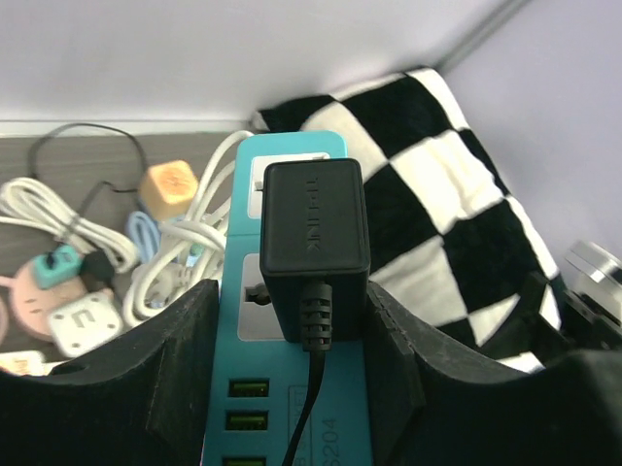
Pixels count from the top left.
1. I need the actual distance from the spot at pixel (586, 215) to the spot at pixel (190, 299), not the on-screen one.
82.6 cm
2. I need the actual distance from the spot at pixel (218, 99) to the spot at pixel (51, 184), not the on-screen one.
29.6 cm
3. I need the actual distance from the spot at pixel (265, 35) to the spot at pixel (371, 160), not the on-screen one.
26.0 cm
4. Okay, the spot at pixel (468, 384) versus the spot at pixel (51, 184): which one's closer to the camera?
the spot at pixel (468, 384)
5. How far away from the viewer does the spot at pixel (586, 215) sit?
75.8 cm
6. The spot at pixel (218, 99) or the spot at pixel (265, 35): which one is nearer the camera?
the spot at pixel (265, 35)
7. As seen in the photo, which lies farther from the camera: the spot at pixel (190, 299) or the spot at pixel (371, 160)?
the spot at pixel (371, 160)
